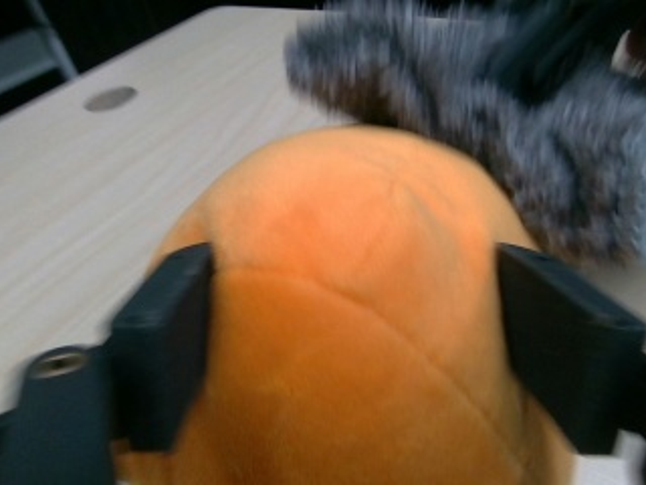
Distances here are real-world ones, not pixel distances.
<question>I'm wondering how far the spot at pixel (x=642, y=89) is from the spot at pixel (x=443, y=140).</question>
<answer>Approx. 54 millimetres.</answer>
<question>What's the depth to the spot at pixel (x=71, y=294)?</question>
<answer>Approx. 234 millimetres.</answer>
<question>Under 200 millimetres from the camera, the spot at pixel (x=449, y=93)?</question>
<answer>Yes.</answer>
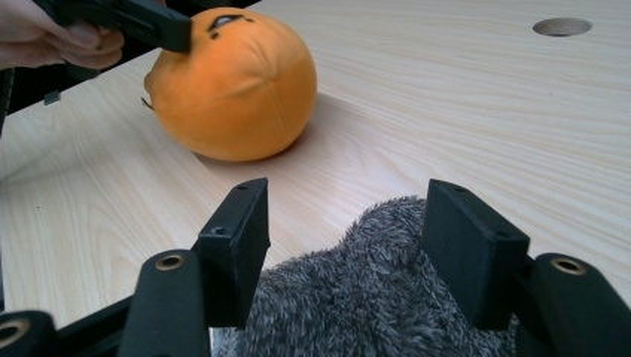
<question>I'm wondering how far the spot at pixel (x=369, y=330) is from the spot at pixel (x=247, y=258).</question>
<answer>Approx. 67 millimetres.</answer>
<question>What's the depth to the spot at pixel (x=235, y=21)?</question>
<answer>Approx. 216 millimetres.</answer>
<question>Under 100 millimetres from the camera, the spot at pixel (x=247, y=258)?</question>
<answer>Yes.</answer>
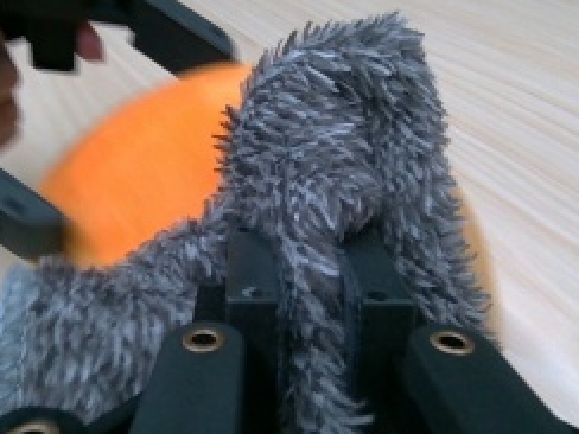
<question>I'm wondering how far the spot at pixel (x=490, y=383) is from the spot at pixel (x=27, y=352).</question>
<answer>Approx. 75 millimetres.</answer>
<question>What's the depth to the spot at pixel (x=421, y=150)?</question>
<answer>Approx. 98 millimetres.</answer>
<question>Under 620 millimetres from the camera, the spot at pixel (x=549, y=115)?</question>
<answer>Yes.</answer>
